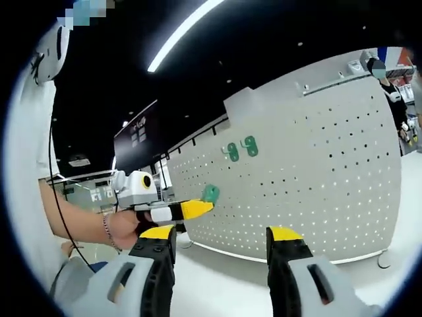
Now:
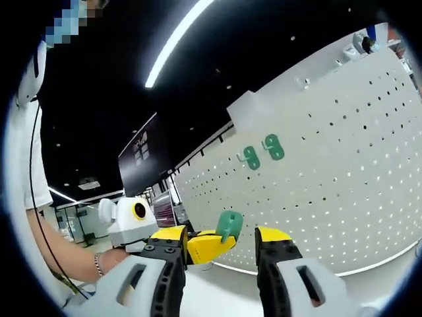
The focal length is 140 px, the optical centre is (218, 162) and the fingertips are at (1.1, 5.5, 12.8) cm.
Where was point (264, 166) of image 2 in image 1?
[241, 160]
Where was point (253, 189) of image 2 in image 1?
[232, 177]
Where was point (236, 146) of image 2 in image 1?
[222, 140]
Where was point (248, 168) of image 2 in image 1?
[229, 159]
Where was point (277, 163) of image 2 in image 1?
[252, 158]
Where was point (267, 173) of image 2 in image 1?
[244, 165]
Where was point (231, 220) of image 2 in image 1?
[211, 191]
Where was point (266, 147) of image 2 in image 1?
[245, 145]
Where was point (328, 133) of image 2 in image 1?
[305, 139]
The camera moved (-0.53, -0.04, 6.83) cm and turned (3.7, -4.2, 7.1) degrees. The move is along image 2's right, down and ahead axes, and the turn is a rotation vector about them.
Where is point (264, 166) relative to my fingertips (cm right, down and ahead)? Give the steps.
Same point in image 1: (241, 160)
Lens distortion: too large to triangulate
Estimated depth ≈ 24.2 cm
Right of the camera ≈ 8.2 cm
Down from the camera ≈ 0.8 cm
From the fingertips = (right, down, depth) - fingertips = (8.2, 0.8, 24.2) - (1.1, 5.5, 12.8) = (7.1, -4.7, 11.4) cm
Between the fingers? no
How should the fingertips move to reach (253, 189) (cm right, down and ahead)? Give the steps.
Same point in image 1: (232, 177)
Lens distortion: small
With the camera's turn undone = (232, 177) rotated by (-3.7, 4.2, -7.1) degrees = (245, 184)
Shift in x = 245 - 253 = -8 px, too small to triangulate
Estimated depth ≈ 26.8 cm
Right of the camera ≈ 6.9 cm
Down from the camera ≈ 5.5 cm
From the fingertips = (right, down, depth) - fingertips = (6.9, 5.5, 26.8) - (1.1, 5.5, 12.8) = (5.8, 0.0, 14.0) cm
Between the fingers? no
